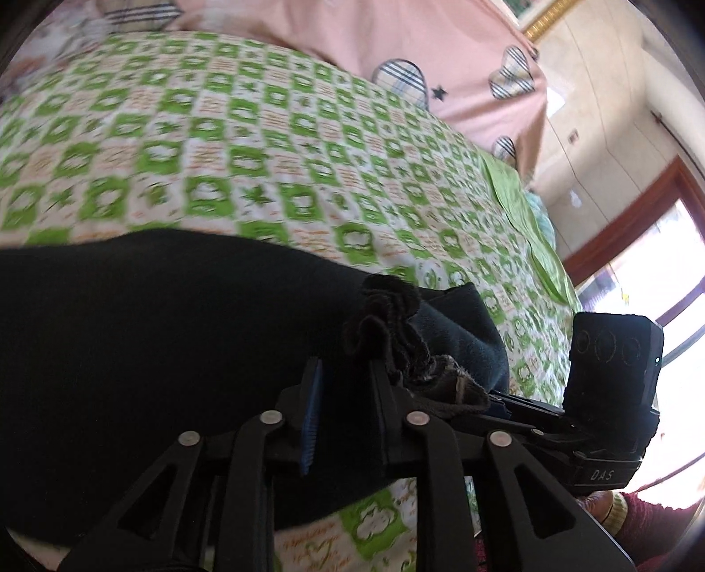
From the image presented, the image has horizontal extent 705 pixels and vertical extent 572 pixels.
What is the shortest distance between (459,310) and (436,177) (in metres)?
0.31

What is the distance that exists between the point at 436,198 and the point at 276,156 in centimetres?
25.3

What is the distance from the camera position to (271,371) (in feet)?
0.37

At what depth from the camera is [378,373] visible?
0.10 metres

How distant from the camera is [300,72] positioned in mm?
316

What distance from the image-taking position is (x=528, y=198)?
1188 mm

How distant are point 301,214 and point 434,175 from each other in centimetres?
30.2

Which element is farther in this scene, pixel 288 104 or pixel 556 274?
pixel 556 274

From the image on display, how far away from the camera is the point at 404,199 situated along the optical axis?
0.35 m

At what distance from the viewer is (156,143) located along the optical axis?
0.533 feet

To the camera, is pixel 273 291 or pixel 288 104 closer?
pixel 273 291

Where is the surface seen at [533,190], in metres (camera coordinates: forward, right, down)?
(1.290, 1.072, -0.574)

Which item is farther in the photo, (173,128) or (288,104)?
(288,104)

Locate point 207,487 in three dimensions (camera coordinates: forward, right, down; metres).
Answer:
(0.053, -0.041, 0.057)

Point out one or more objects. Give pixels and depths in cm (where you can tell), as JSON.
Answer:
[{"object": "window", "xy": [654, 281]}, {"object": "green-and-white patterned bed cover", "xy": [263, 143], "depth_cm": 23.4}, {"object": "pink pillow", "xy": [418, 46]}]

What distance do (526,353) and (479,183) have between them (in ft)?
1.37

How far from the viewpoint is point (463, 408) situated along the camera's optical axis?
0.11 metres

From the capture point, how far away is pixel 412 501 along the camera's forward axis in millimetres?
133
